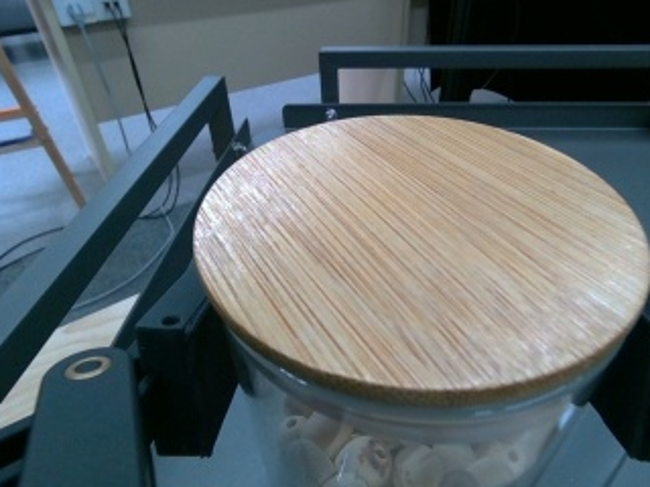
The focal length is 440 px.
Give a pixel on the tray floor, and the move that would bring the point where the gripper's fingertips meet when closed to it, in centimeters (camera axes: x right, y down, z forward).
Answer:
(638, 193), offset (15.3, -3.5, 11.4)

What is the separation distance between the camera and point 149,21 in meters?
1.283

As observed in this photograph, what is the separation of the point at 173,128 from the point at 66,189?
1.799 meters

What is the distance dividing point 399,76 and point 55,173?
1408 mm

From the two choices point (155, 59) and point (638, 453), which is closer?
point (638, 453)

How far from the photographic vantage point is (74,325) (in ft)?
1.113

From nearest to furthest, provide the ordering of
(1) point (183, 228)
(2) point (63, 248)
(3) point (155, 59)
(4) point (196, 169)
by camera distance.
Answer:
(2) point (63, 248) < (1) point (183, 228) < (3) point (155, 59) < (4) point (196, 169)

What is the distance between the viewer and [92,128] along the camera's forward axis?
1.406 m

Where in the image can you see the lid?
(427, 254)

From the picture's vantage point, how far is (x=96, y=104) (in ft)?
4.451

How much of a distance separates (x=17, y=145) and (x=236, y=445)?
165.4 cm

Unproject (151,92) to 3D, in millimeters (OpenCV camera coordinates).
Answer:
(-532, -467, 1403)

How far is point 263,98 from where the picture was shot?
6.625 feet

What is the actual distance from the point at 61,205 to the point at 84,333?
60.34 inches

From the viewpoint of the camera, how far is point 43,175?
5.995 feet

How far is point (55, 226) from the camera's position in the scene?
1551 millimetres

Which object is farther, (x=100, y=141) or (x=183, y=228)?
(x=100, y=141)

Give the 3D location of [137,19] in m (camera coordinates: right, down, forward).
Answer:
(-0.520, -0.626, 1.268)

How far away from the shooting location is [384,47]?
0.927ft
